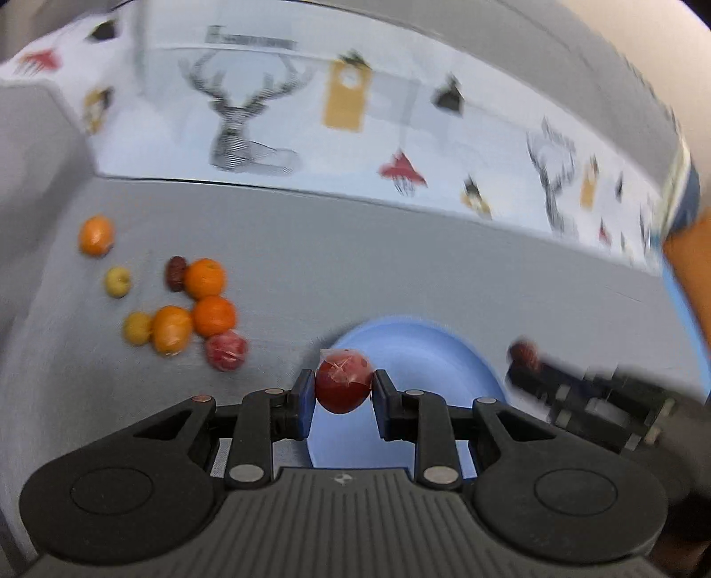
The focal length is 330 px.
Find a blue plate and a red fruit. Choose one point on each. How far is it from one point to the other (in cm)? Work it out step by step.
Blue plate: at (418, 354), depth ≈ 31.0 cm
Red fruit: at (344, 376), depth ≈ 14.3 cm
Difference across the image ≈ 7.2 cm
Depth difference = 31.0 − 14.3 = 16.7 cm
Straight-line distance = √(difference across the image² + depth difference²) = √(7.2² + 16.7²) = 18.2 cm
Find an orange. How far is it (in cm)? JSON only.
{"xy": [213, 314], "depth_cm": 25.0}
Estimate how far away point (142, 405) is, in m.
0.21
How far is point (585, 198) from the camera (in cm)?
62.1
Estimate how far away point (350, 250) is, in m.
0.37
